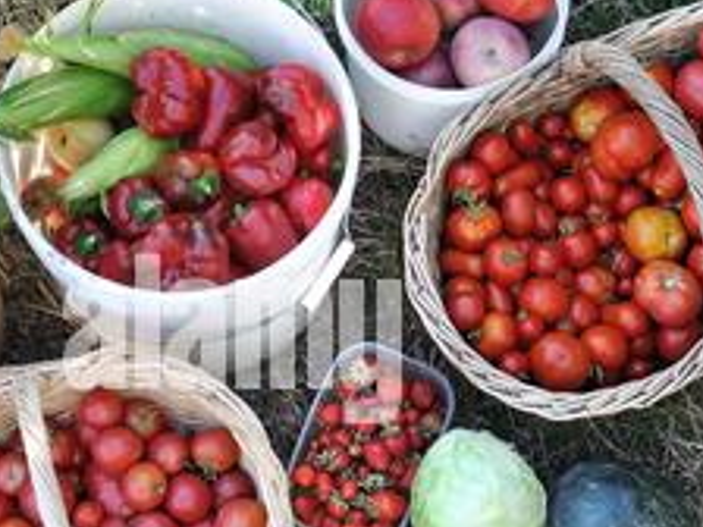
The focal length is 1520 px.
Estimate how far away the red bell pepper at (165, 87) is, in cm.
218.6
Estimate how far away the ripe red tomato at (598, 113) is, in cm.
243.8
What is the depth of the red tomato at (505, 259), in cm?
236.5
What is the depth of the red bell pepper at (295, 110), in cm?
221.1
